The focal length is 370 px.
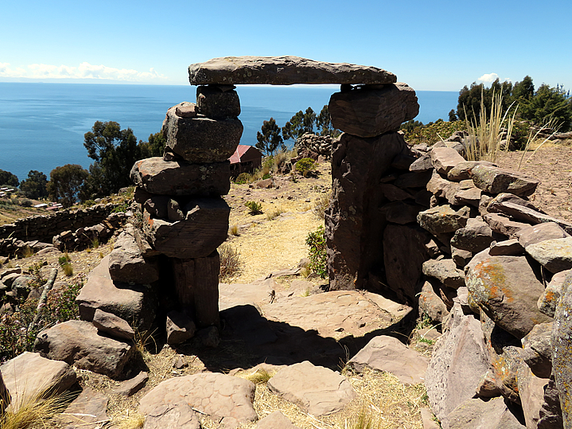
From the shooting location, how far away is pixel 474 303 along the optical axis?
3302mm

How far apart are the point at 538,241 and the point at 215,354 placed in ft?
13.1

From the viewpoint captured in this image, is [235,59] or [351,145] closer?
[235,59]

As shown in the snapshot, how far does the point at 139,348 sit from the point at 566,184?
6.28 metres

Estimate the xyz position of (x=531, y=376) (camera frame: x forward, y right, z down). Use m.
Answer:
(2.29, 1.52, 1.00)

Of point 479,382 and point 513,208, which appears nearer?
point 479,382

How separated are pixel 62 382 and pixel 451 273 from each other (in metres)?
4.50

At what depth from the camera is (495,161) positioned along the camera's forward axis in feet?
19.8

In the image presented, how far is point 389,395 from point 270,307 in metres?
3.41

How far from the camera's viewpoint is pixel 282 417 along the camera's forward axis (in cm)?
307

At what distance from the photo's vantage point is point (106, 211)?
14713mm

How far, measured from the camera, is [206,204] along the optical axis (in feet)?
16.1

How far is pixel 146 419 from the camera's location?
3.18m

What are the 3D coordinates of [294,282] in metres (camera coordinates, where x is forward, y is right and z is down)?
(8.02, 0.19, 1.48)

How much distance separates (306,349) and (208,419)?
7.11 ft

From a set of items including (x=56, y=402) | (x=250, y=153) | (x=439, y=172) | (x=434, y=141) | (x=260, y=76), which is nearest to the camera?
(x=56, y=402)

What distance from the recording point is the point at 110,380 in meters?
4.08

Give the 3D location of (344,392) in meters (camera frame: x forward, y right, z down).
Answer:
(3.62, 0.58, 1.75)

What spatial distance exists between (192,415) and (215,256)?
2.27m

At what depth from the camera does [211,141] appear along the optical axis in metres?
4.82

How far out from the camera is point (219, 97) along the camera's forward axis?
190 inches

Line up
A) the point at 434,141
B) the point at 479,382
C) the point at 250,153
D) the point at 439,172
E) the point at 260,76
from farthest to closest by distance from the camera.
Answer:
1. the point at 250,153
2. the point at 434,141
3. the point at 439,172
4. the point at 260,76
5. the point at 479,382
